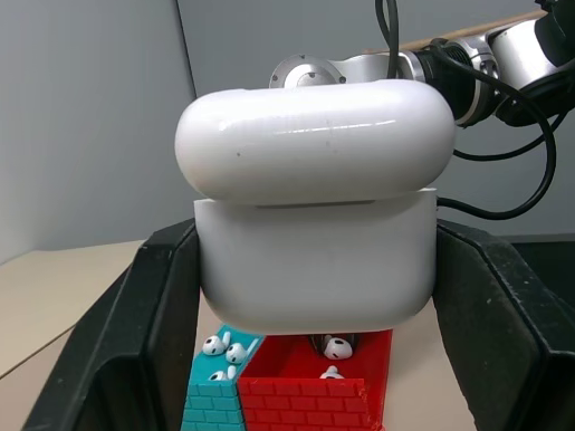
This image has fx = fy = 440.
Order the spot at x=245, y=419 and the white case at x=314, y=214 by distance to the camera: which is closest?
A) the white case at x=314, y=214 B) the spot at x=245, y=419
A)
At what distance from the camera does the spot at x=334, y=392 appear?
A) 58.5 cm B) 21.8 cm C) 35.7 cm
B)
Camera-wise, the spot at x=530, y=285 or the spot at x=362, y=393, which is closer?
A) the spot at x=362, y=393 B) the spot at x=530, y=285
B)
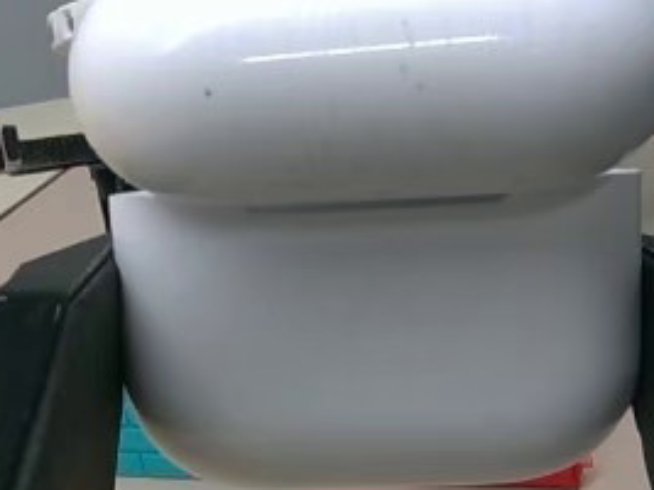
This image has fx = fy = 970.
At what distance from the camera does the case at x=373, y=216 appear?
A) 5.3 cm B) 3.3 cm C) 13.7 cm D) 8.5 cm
D)
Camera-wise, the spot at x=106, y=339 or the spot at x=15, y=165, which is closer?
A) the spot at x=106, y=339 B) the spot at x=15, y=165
A)
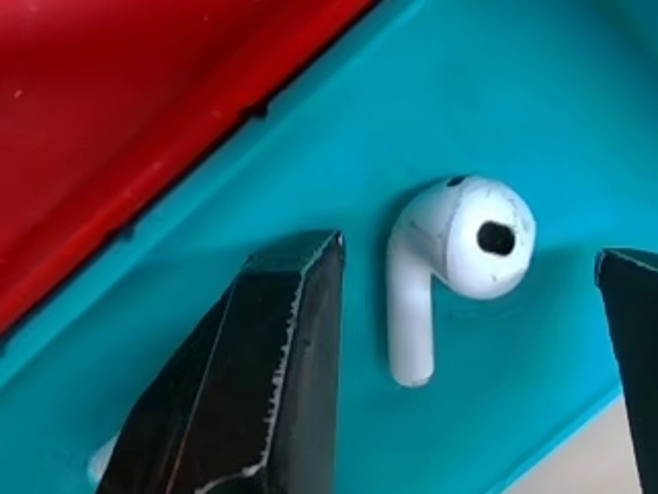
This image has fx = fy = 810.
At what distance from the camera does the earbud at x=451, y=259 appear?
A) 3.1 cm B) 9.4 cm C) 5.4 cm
B)
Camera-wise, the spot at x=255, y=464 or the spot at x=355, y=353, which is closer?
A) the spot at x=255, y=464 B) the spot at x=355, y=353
A)
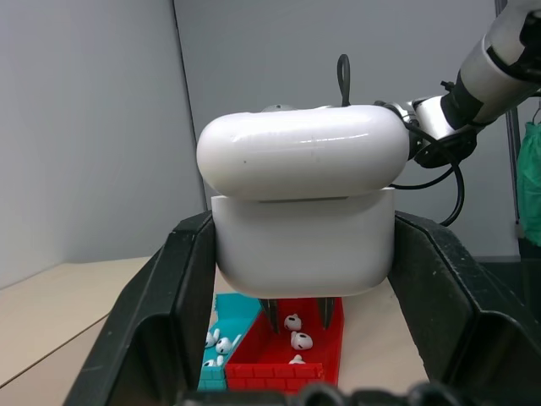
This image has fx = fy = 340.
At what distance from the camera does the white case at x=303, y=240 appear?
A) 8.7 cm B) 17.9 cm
A)
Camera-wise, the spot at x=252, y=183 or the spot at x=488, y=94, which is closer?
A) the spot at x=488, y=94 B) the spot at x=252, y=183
B)
